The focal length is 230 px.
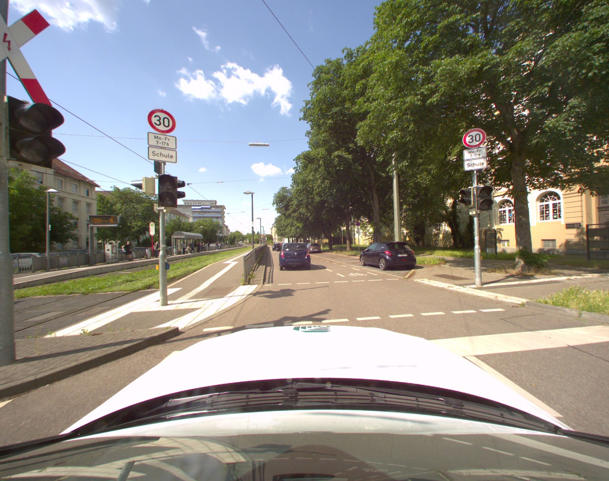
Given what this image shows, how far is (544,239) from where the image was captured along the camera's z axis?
17990mm

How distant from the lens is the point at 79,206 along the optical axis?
46.3m

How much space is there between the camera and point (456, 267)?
36.9ft

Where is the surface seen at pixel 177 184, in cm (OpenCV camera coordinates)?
(-319, -131, 554)

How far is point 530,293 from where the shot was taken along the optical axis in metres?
5.97

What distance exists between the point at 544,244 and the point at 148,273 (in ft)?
91.8

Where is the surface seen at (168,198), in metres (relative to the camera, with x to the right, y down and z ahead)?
(-3.32, -0.94, 5.39)

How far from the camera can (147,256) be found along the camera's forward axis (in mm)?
22568

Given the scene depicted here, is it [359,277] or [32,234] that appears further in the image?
[32,234]

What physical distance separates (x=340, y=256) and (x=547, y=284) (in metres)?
16.6

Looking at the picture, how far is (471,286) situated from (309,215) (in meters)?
22.1

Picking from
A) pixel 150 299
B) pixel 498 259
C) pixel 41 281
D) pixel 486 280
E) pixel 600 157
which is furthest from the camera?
pixel 498 259

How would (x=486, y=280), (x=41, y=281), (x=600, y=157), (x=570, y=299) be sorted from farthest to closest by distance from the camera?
(x=41, y=281), (x=600, y=157), (x=486, y=280), (x=570, y=299)

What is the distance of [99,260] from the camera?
55.0 feet

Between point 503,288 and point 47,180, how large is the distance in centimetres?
6166

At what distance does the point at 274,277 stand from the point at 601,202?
2235cm

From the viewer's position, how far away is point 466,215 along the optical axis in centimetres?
3260

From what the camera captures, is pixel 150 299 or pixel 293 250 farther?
pixel 293 250

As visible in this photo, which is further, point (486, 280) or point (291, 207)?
point (291, 207)

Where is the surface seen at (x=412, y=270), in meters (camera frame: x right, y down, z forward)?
(4.80, 1.45, 10.54)

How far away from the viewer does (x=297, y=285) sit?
7771 millimetres

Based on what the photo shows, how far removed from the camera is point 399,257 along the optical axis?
35.2 ft

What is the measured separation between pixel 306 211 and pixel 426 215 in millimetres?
14279
